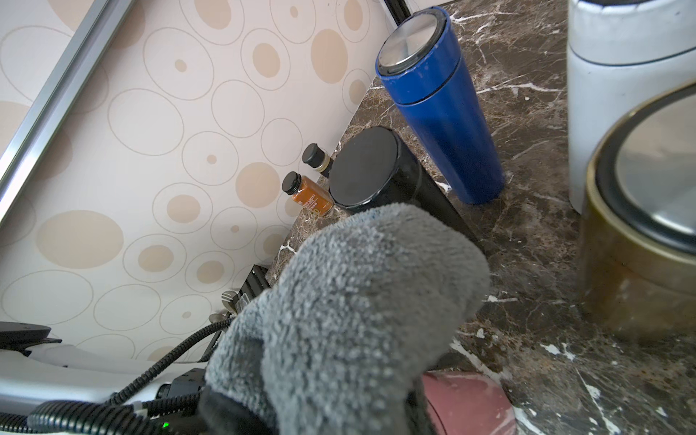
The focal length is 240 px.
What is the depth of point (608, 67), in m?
0.12
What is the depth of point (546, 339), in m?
0.24
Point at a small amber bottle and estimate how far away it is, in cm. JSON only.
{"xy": [310, 195], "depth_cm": 48.1}
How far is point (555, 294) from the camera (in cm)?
24.8
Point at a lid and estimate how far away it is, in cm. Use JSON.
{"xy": [365, 159], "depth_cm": 16.7}
